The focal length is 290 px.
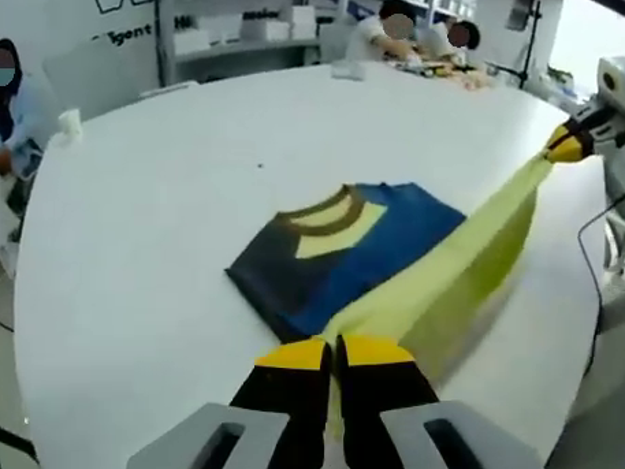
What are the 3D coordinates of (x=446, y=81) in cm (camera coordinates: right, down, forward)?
(63.0, -71.7, 113.1)

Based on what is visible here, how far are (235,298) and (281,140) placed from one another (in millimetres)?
366

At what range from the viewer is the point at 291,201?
0.425 m

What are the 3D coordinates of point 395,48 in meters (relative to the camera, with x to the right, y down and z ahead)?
(0.424, -0.965, 1.247)

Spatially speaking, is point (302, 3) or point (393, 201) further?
point (302, 3)

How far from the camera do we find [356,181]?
472 millimetres

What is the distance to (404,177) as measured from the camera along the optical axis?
48.8cm

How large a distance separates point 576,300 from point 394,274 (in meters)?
0.298

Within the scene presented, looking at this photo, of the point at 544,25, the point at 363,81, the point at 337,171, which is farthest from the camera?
the point at 544,25

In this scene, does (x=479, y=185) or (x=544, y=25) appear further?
(x=544, y=25)

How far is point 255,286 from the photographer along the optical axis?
30.8 cm

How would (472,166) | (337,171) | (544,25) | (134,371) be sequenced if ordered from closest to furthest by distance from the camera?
(134,371)
(337,171)
(472,166)
(544,25)

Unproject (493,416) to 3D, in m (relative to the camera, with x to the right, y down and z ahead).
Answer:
(0.169, 0.187, 0.204)

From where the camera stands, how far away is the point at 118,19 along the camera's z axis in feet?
4.642

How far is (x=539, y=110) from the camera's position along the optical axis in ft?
3.505

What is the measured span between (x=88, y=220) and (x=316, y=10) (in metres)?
2.759

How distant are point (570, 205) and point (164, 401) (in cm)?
78.5

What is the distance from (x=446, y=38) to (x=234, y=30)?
1662 mm

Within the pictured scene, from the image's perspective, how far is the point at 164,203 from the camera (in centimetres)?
40.9

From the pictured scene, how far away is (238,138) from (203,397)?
0.486m

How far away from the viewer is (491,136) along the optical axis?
2.227 ft

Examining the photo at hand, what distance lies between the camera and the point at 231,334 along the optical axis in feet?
0.900

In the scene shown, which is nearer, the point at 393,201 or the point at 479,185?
the point at 393,201
